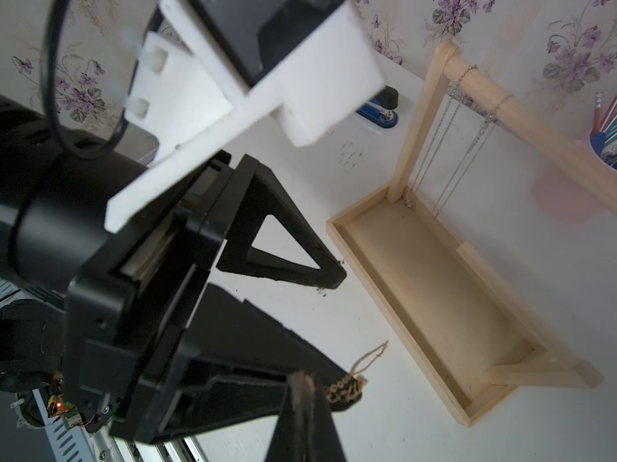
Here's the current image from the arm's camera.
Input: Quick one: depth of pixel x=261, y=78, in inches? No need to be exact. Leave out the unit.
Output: 3
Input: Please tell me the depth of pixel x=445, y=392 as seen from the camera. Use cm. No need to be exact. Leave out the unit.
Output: 34
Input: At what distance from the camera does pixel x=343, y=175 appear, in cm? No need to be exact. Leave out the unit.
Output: 51
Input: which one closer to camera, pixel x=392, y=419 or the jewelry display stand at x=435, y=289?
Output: pixel x=392, y=419
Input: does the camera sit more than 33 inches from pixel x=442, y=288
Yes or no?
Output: no
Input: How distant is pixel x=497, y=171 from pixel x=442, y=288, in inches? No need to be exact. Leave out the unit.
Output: 9
